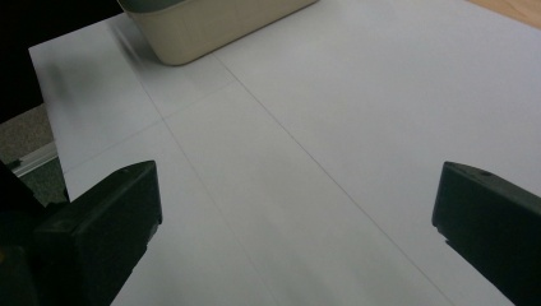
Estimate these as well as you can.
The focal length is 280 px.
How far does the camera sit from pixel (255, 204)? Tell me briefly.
Roughly 0.230 meters.
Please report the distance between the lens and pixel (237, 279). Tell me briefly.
0.199 meters.
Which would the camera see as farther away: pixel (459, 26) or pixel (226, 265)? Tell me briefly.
It would be pixel (459, 26).
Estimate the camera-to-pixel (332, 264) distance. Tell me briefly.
Approximately 0.198 meters.
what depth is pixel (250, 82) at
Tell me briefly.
0.309 meters.
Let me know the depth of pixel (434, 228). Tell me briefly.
Estimated at 0.204 meters.
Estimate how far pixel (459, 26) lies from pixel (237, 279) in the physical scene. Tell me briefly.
Straight line: 0.370 meters.
